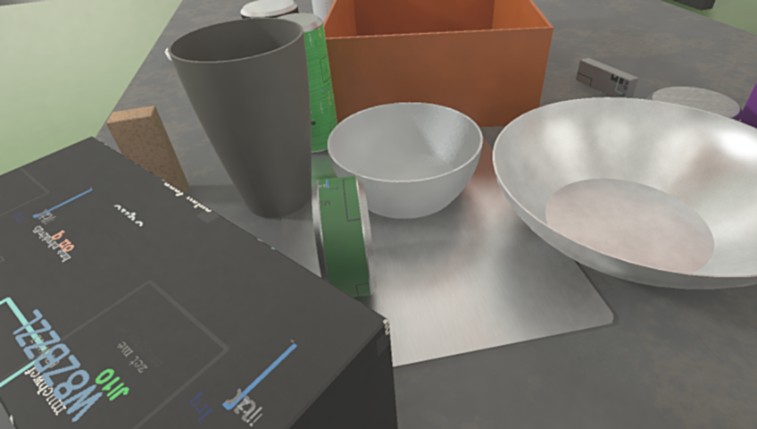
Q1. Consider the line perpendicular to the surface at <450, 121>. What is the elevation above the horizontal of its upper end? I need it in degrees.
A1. 9 deg.

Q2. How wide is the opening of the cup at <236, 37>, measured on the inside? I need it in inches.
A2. 3.8 inches.

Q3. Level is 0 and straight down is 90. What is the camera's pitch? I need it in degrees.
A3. 40 deg.

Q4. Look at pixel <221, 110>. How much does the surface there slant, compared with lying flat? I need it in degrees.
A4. 85 deg.

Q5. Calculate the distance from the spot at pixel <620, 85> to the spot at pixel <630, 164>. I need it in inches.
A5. 7.0 inches.

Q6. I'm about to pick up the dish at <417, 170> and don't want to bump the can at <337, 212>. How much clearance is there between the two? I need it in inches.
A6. 0.6 inches.

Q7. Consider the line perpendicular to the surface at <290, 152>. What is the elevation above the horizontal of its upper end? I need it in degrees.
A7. 8 deg.

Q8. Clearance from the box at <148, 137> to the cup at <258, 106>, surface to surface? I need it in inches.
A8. 2.0 inches.

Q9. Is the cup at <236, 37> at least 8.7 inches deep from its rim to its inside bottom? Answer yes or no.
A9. No.

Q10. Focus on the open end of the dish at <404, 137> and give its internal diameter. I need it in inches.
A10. 5.3 inches.

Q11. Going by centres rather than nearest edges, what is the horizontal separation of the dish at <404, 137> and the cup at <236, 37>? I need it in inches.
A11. 4.9 inches.

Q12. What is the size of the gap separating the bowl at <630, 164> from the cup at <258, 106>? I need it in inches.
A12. 6.0 inches.

